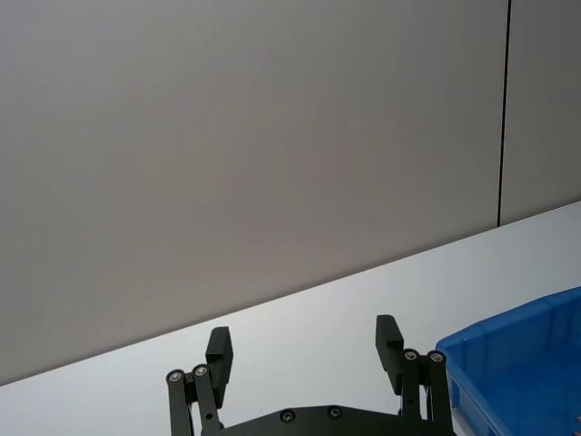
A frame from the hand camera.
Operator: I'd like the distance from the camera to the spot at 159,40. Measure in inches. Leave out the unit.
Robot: 14.8
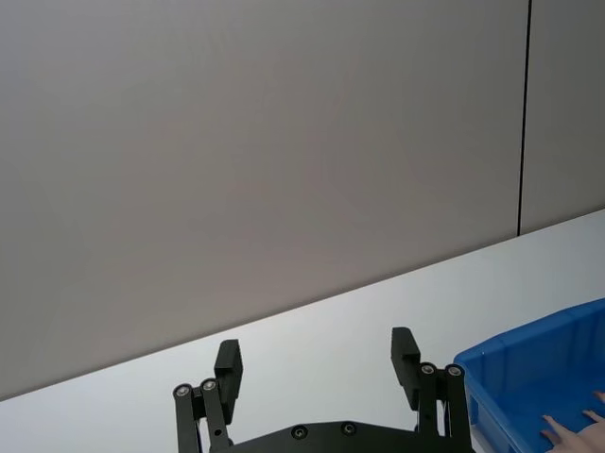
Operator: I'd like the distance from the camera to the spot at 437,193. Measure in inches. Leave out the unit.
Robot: 20.7
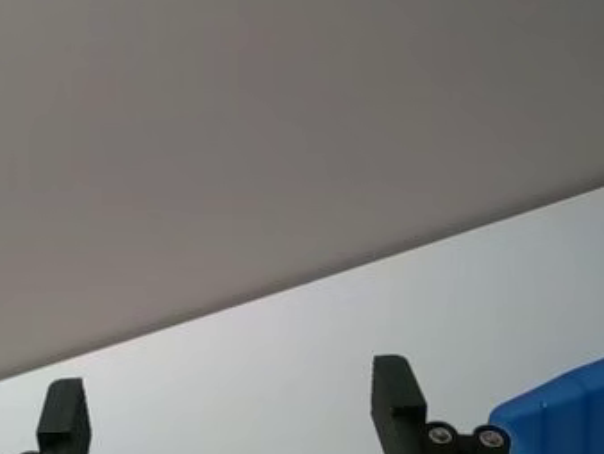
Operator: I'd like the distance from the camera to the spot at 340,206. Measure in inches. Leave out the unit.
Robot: 21.7
